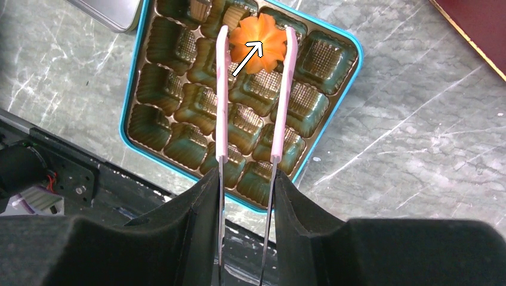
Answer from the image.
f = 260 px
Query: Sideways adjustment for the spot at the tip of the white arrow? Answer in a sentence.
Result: The left/right displacement of the spot at the tip of the white arrow relative to the tool tip is 0.6 centimeters right.
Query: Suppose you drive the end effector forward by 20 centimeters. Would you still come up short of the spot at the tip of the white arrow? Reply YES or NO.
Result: NO
